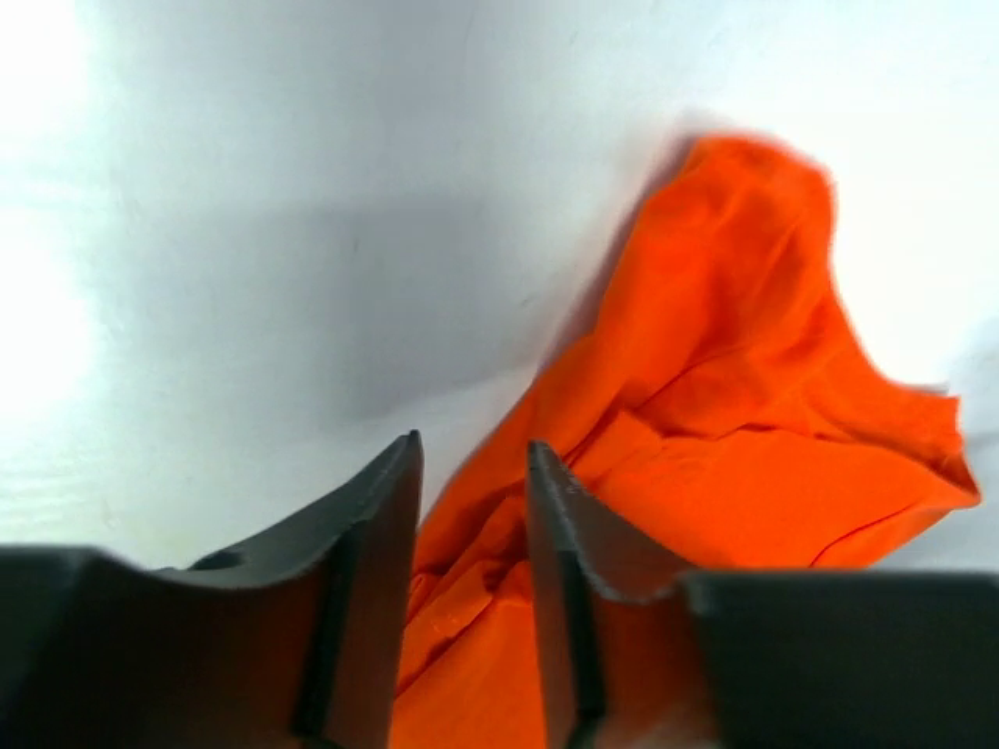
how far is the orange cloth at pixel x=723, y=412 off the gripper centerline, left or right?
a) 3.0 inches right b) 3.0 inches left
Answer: a
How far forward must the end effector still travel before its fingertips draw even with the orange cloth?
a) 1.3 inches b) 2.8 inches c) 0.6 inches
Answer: a
